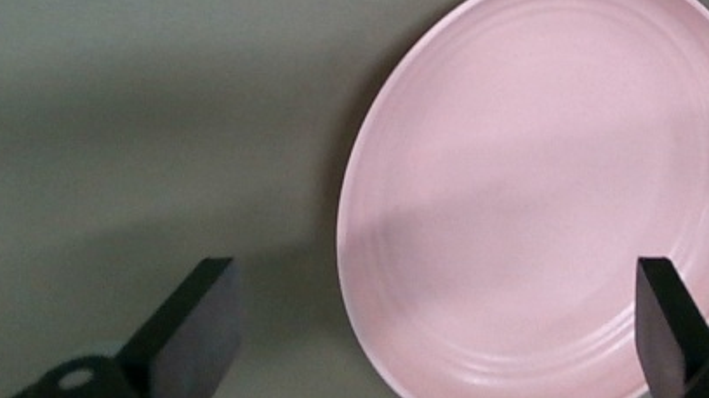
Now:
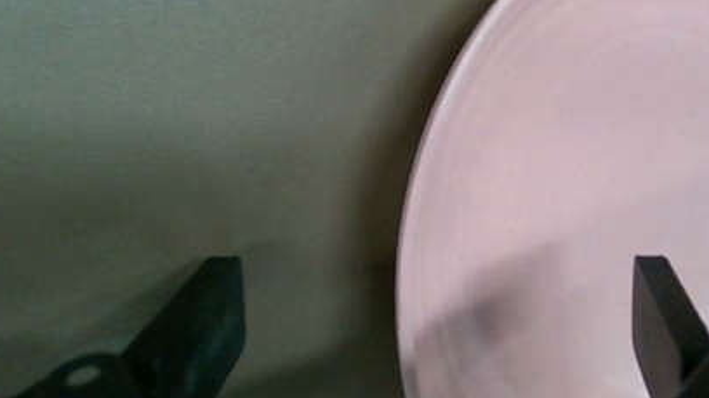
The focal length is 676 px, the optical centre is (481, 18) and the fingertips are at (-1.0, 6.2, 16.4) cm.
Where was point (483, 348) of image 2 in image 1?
[409, 250]
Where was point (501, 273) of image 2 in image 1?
[427, 200]
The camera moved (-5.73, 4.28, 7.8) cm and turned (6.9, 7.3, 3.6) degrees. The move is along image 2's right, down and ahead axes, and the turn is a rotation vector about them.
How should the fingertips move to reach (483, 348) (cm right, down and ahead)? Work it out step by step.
Same point in image 1: (409, 250)
Lens distortion: small
Corrected for the turn = (409, 250) rotated by (-6.9, -7.3, -3.6) degrees = (333, 359)
Disparity in x = 333 - 483 = -150 px
Pixels from centre = 333 - 481 = -148 px
Depth = (focal length × move right - pixels from centre × move ahead) / disparity = (676 × (-5.73) - (-148) × 7.8) / (-150) = (-3873.48 - (-1154.4)) / (-150) = -2719.08 / (-150) = 18.1 cm
Right of the camera = (x - centre x) × depth / focal length = (483 - 481) × 18.1 / 676 = 0.1 cm
Down from the camera = (y - centre y) × depth / focal length = (348 - 18) × 18.1 / 676 = 8.8 cm
Offset = (right, down, depth) - fingertips = (0.1, 8.8, 18.1) - (-1.0, 6.2, 16.4) = (1.1, 2.6, 1.7) cm
Between the fingers? no
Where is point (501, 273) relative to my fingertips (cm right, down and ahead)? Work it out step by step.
Same point in image 1: (427, 200)
Lens distortion: small
Corrected for the turn = (427, 200) rotated by (-6.9, -7.3, -3.6) degrees = (350, 301)
Disparity in x = 350 - 501 = -151 px
Pixels from centre = 350 - 481 = -131 px
Depth = (focal length × move right - pixels from centre × move ahead) / disparity = (676 × (-5.73) - (-131) × 7.8) / (-151) = (-3873.48 - (-1021.8)) / (-151) = -2851.68 / (-151) = 18.9 cm
Right of the camera = (x - centre x) × depth / focal length = (501 - 481) × 18.9 / 676 = 0.6 cm
Down from the camera = (y - centre y) × depth / focal length = (273 - 18) × 18.9 / 676 = 7.1 cm
Offset = (right, down, depth) - fingertips = (0.6, 7.1, 18.9) - (-1.0, 6.2, 16.4) = (1.6, 0.9, 2.5) cm
Between the fingers? no
